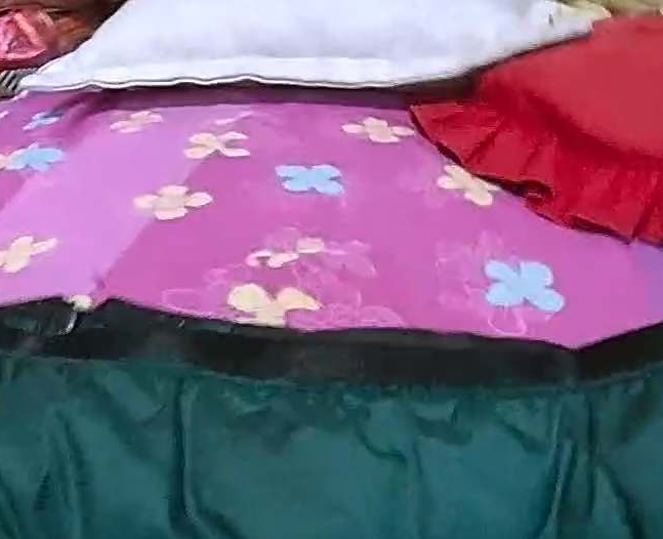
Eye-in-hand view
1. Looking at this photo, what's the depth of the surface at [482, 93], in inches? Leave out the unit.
15.3
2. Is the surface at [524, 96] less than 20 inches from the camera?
Yep
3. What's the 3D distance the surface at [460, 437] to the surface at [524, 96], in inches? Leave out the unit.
11.5
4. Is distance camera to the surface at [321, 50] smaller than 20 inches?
Yep
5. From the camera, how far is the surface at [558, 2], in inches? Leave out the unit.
27.0
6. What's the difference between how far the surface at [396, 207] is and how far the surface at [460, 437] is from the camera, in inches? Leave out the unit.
8.4
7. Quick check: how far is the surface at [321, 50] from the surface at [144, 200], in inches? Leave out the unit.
6.9
